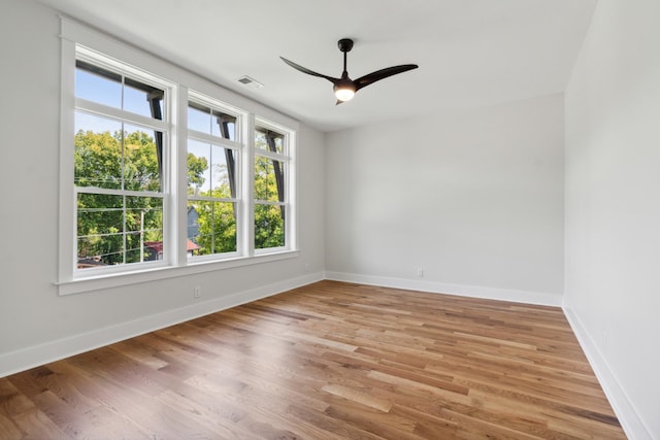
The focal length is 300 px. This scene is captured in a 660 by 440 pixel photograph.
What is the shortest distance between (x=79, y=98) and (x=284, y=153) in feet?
9.54

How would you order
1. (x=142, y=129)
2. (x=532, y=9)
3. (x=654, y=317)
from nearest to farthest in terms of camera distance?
(x=654, y=317)
(x=532, y=9)
(x=142, y=129)

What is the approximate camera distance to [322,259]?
5984mm

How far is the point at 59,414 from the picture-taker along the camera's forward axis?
1797 mm

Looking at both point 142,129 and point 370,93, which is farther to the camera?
point 370,93

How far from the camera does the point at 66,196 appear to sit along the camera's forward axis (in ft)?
8.46

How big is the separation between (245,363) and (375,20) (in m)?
3.05

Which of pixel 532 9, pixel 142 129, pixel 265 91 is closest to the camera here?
pixel 532 9

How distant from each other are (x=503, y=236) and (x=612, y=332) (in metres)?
2.54

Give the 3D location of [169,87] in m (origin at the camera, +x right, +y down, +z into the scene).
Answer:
(-1.81, -1.50, 3.44)

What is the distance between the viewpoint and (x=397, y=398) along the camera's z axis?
197 centimetres

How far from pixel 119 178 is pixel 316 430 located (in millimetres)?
2885

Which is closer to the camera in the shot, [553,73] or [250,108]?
[553,73]

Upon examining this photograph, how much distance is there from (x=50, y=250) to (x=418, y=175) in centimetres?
467

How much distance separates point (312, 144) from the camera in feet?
18.8

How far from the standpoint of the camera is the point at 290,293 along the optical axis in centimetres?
484

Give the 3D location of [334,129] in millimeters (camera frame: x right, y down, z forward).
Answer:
(88, -1729, 5805)

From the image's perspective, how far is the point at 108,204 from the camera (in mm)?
2947

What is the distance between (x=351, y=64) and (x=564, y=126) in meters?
2.99

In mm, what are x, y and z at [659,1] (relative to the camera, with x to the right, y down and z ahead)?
(1501, -996, 1389)

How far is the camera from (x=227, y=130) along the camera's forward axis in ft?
13.7

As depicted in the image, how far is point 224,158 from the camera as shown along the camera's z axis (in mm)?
4148

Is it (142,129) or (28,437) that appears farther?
(142,129)
